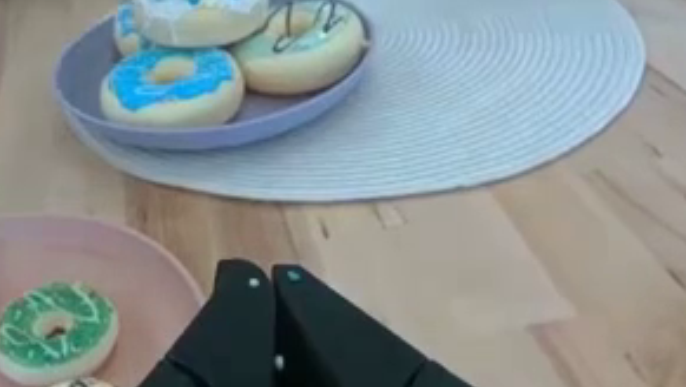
the spot at pixel (1, 331) z-depth (inches): 11
the plate at (156, 270) camera range (inches): 12
3D dist the lilac dish at (267, 109) to the plate at (156, 270) (inches): 6
larger camera distance the spot at pixel (142, 215) or the lilac dish at (267, 109): lilac dish at (267, 109)
front-most of the spot at pixel (229, 343), the spot at pixel (552, 348): spot at pixel (229, 343)
range to the spot at pixel (48, 260) (inches): 13
